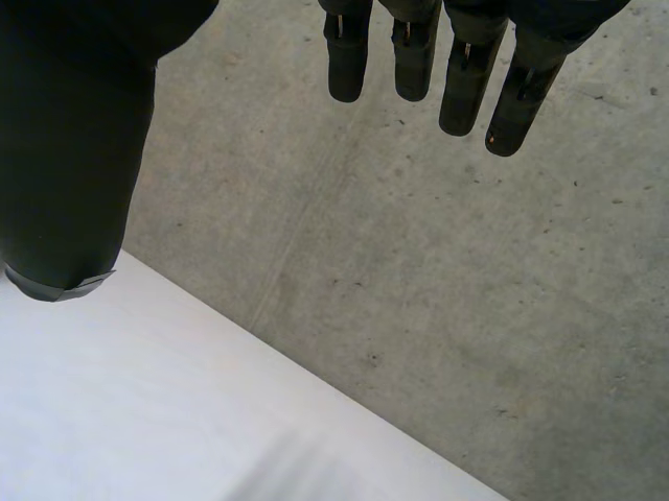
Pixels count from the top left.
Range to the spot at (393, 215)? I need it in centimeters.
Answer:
64.6 cm
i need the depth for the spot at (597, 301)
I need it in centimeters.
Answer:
56.5 cm
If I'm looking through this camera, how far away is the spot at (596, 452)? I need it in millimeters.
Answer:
564 mm
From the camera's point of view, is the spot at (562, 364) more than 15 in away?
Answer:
yes
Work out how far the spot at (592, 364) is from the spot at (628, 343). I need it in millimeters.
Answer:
54 mm
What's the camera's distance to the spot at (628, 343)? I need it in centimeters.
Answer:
55.4 cm
